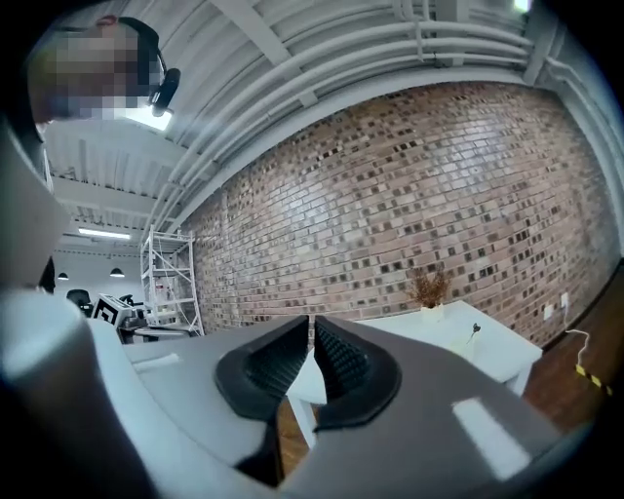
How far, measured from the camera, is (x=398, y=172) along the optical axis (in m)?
0.785

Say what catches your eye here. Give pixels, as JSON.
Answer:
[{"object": "spoon", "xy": [475, 331]}]

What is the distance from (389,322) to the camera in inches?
27.23

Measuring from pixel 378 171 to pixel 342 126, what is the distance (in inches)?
20.46

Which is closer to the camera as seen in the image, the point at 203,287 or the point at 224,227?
the point at 224,227

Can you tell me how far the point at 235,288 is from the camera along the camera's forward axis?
1.318m

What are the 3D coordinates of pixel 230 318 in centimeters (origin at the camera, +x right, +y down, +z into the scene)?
(-86.9, 75.0, 133.7)

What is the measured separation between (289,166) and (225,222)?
3.012ft

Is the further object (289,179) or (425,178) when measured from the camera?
(289,179)

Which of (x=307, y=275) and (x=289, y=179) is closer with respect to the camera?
(x=307, y=275)

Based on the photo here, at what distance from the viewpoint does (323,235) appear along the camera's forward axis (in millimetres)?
977

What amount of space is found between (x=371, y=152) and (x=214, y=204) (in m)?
1.822

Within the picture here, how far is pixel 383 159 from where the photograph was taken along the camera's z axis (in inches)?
32.55

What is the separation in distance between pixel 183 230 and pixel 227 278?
5.447ft

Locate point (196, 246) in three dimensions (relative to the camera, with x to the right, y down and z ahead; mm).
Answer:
(-1660, -12, 1769)

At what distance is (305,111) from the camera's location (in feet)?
3.674

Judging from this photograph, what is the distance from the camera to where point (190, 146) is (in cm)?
107.1

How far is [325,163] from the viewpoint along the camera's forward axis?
1.005m
